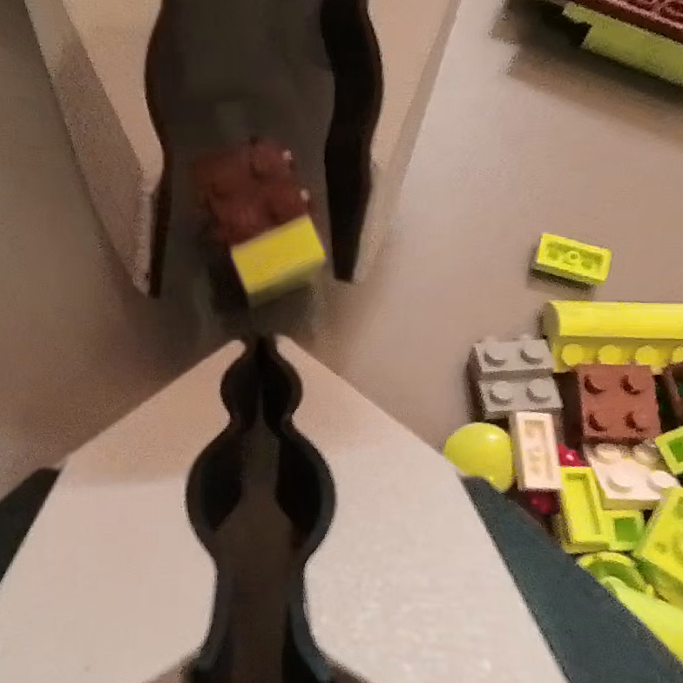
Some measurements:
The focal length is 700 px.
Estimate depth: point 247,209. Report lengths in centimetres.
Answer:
14.2
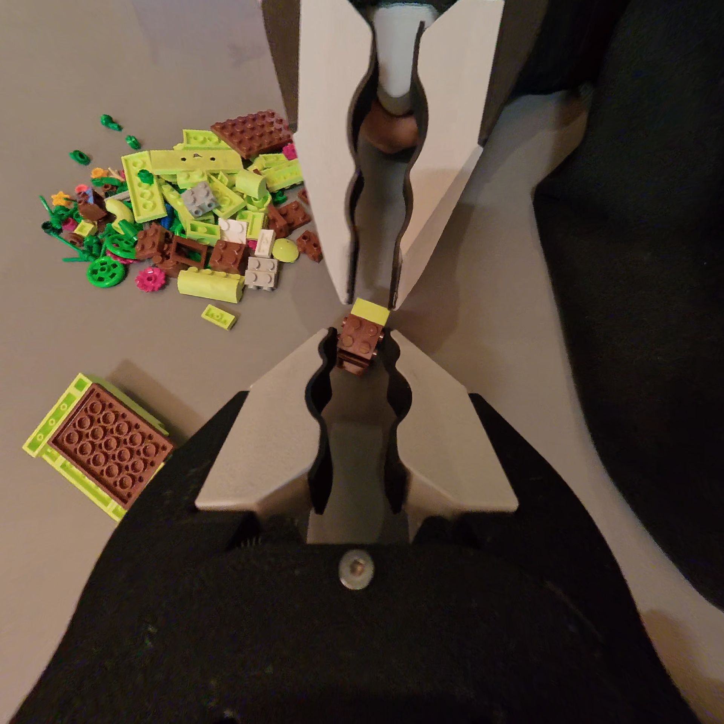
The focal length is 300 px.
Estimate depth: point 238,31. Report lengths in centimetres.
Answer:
23.6
